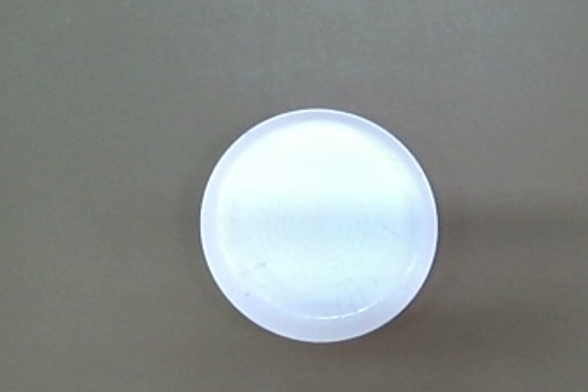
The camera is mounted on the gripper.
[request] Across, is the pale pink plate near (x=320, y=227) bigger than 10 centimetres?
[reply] Yes.
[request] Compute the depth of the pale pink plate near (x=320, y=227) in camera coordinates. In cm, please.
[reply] 53.9 centimetres.
